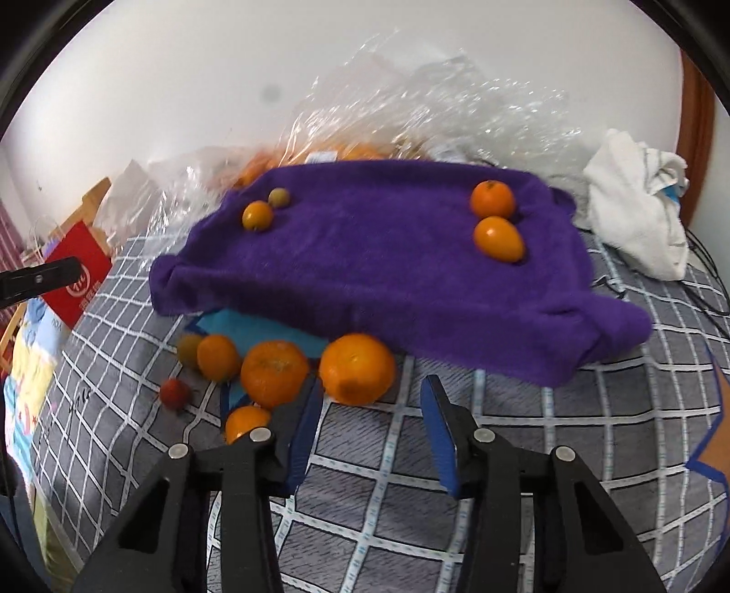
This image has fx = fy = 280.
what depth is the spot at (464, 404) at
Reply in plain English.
The camera is 14.2 centimetres from the spot at (464, 404).
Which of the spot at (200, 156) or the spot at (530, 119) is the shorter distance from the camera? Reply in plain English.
The spot at (530, 119) is nearer.
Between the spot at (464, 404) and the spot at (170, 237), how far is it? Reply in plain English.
41.7 centimetres or so.
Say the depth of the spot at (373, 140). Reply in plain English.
Looks like 34.8 centimetres.
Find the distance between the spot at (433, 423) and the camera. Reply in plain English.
Around 8.9 centimetres.
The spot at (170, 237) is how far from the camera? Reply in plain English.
32.2 centimetres or so.
